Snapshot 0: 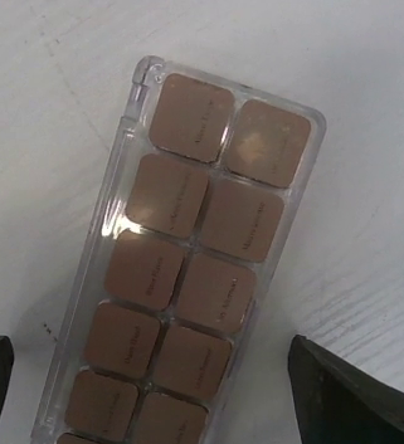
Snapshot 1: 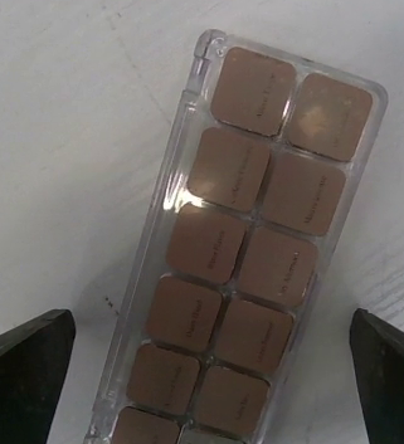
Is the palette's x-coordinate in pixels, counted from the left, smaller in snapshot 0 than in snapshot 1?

Yes.

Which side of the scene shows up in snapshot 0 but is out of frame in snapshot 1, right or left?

Right.

